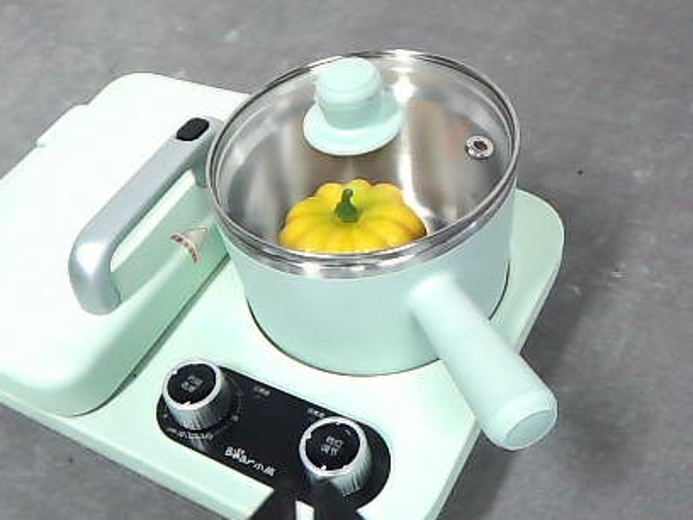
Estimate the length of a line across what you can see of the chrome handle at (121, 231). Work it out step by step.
True span ~ 12.9 cm
Edges: (78, 299), (195, 118)
Apparent span = sqrt((195 - 78)**2 + (299 - 118)**2) = 216 px
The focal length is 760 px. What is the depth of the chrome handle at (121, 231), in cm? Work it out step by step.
Distance from the camera = focal length * true span / apparent span = 760 * 12.9 / 216 = 45.4 cm
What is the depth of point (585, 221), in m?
0.517
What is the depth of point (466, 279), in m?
0.365
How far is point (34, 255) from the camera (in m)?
0.456
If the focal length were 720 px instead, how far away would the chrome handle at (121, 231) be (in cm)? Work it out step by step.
Distance from the camera = focal length * true span / apparent span = 720 * 12.9 / 216 = 43.0 cm
